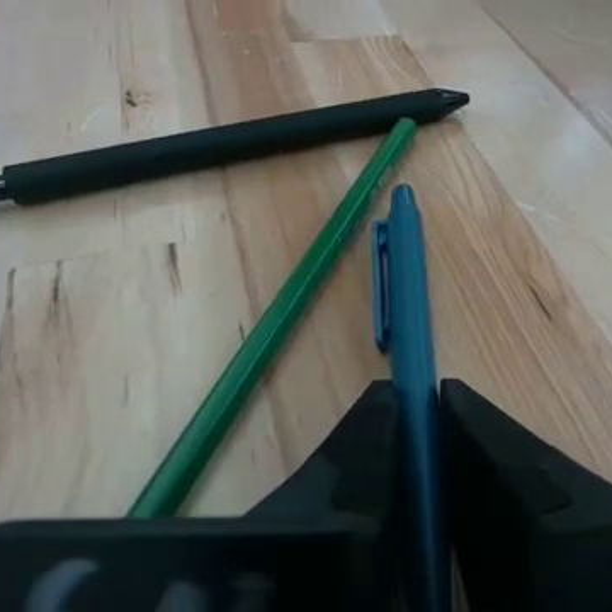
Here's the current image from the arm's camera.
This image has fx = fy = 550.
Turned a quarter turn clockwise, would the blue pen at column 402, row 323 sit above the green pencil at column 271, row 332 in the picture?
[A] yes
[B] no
[B] no
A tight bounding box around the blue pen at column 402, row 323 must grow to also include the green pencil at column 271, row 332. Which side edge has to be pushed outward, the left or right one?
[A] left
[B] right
[A] left
